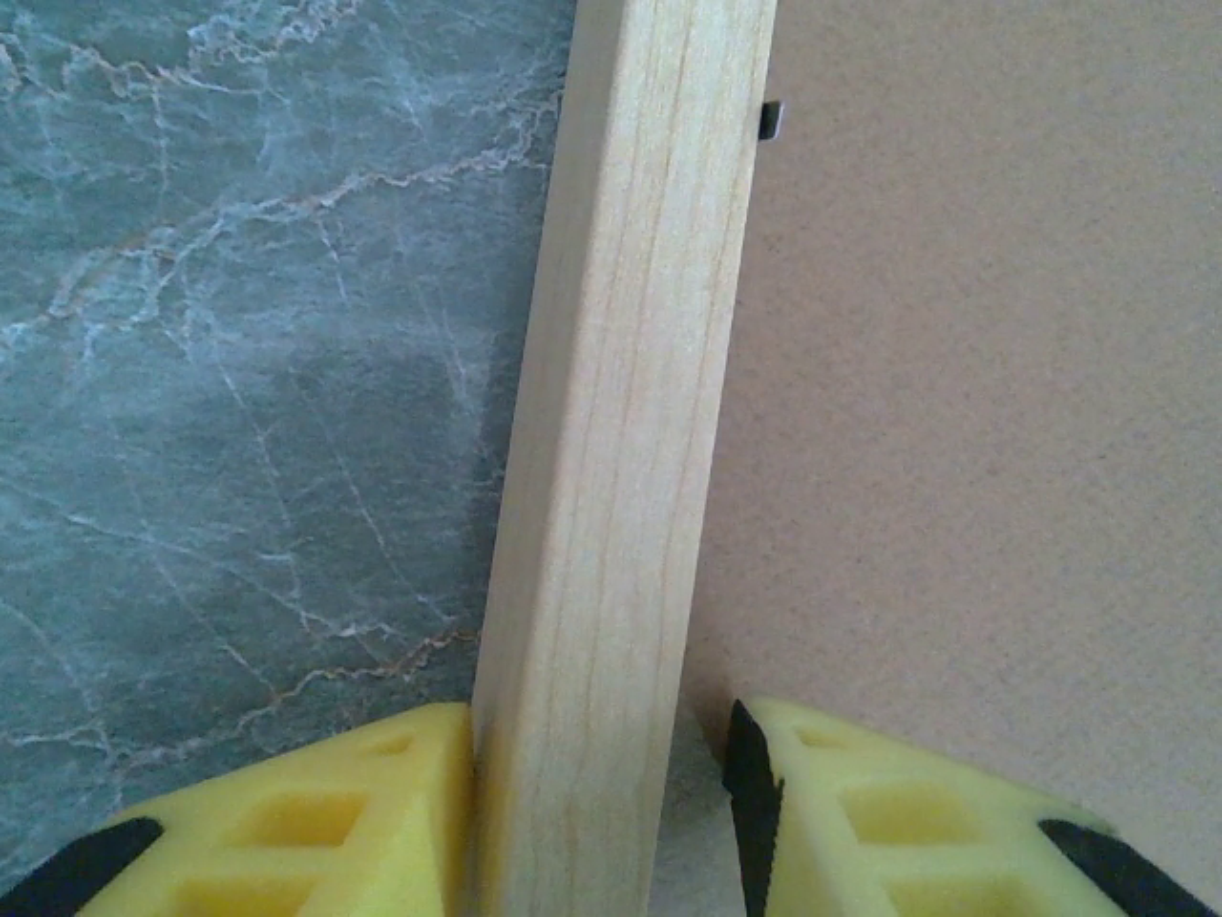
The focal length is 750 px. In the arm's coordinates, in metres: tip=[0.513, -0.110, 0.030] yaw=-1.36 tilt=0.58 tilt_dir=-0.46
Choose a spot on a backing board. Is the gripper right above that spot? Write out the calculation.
Backing board: at (974, 440)
Going straight down, the gripper lands at: (611, 738)
Gap right in the image ~ 0.071 m
Gap up in the image ~ 0.037 m
Image right, in the arm's axes = (cos(yaw), sin(yaw)) = (cos(-1.36), sin(-1.36)) = (0.209, -0.978)
Image up, in the arm's axes = (-sin(yaw), cos(yaw)) = (0.978, 0.209)
Move = gap right * image right + gap up * image up = 0.071 * (0.209, -0.978) + 0.037 * (0.978, 0.209) = (0.051, -0.062) m
Target = tip + move = (0.513, -0.110) + (0.051, -0.062) = (0.564, -0.172) m
Length of the move = sqrt(0.051**2 + (-0.062)**2) = 0.080 m
Lined up (within 0.02 m)? 0.080 >= 0.02, so no
